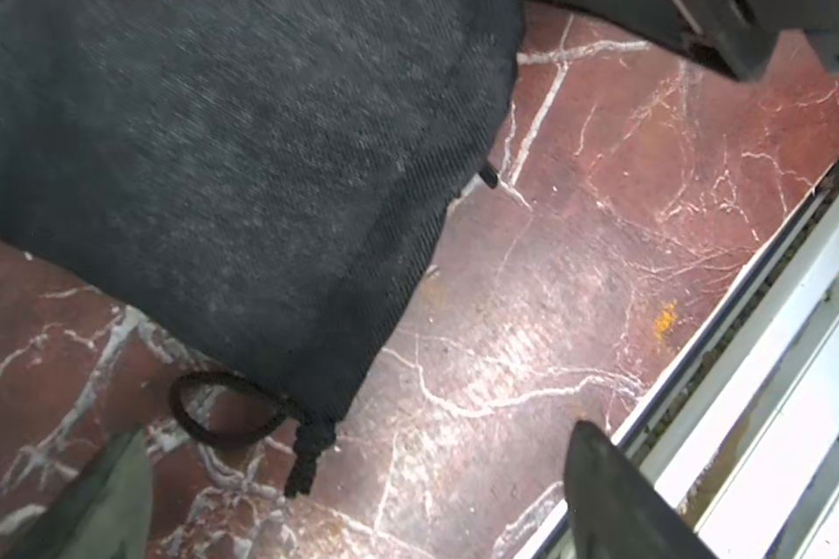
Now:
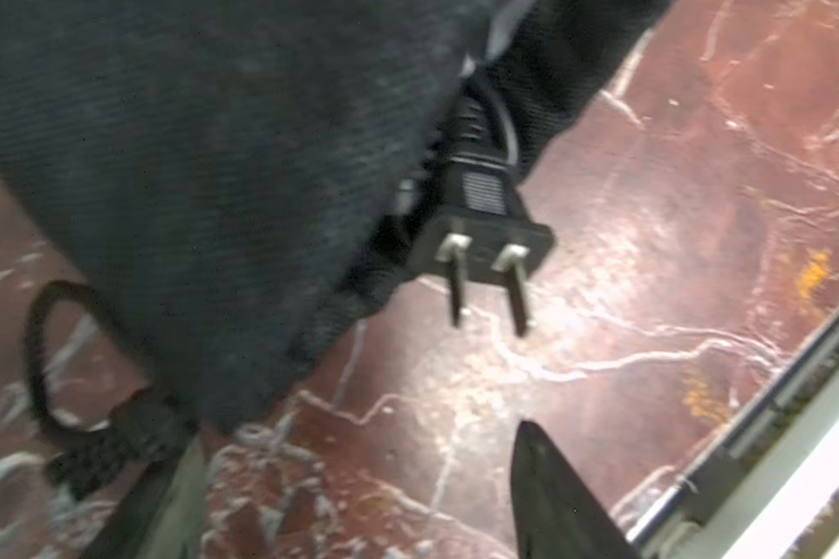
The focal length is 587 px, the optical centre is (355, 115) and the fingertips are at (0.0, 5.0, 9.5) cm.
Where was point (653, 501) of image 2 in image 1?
[549, 512]
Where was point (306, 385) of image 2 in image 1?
[273, 433]
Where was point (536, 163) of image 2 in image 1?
[453, 241]
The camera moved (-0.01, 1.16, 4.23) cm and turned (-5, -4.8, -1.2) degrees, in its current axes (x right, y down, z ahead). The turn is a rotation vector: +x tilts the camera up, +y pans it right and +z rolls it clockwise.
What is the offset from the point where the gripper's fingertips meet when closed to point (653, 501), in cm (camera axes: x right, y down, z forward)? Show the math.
In image 1: (549, 512)
Lens distortion: small
Without the rotation = (549, 512) rotated by (5, 4.8, 1.2) degrees = (585, 456)
Shift in x = 585 - 653 = -68 px
Pixels from centre = 585 - 355 = 230 px
Depth = (focal length * move right - pixels from centre * move ahead) / shift = (587 * (-0.01) - 230 * 4.23) / (-68) = (-5.87 - 972.9) / (-68) = -978.77 / (-68) = 14.4 cm
Right of the camera ~ 7.3 cm
Down from the camera ~ 8.9 cm
Offset = (right, down, depth) - fingertips = (7.3, 8.9, 14.4) - (0.0, 5.0, 9.5) = (7.3, 3.9, 4.9) cm
Between the fingers? no
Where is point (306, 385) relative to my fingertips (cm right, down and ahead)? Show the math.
In image 1: (273, 433)
Lens distortion: small, but non-square pixels can throw off triangulation
Depth ~ 14.3 cm
Right of the camera ~ -1.2 cm
Down from the camera ~ 6.2 cm
Offset = (right, down, depth) - fingertips = (-1.2, 6.2, 14.3) - (0.0, 5.0, 9.5) = (-1.2, 1.2, 4.8) cm
Between the fingers? no
